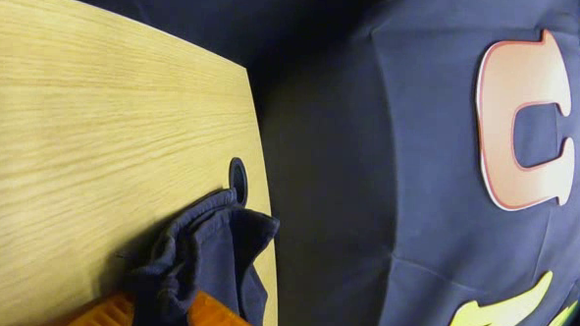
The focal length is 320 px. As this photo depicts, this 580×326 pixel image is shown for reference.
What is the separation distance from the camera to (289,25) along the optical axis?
40.8 cm

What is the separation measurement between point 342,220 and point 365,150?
0.375 feet

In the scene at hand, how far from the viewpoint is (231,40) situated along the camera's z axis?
426 millimetres

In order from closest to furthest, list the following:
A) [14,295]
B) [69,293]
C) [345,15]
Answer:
[14,295] < [69,293] < [345,15]

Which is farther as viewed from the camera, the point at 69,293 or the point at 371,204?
the point at 371,204

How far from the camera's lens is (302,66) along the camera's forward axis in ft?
1.365

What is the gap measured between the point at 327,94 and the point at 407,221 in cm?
22.7

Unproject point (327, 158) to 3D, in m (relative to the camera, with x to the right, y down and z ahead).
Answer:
(0.052, -0.007, 0.434)

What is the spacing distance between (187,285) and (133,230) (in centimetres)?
4.2

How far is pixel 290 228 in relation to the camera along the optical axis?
46.9cm

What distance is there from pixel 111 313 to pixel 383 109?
1.290 feet

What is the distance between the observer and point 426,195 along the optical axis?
1.372 feet

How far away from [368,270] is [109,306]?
420mm

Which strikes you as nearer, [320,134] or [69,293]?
[69,293]

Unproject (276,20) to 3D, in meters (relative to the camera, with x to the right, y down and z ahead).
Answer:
(-0.003, -0.226, 0.408)

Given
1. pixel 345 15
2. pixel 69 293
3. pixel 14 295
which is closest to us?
pixel 14 295

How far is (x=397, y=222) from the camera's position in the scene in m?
0.429

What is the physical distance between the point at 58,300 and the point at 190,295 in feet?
0.171

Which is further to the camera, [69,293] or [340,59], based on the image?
[340,59]

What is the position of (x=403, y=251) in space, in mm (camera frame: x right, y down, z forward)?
(181, 141, 434)

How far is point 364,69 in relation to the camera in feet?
1.299

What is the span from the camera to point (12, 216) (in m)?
0.066

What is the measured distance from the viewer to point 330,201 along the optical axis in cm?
44.5
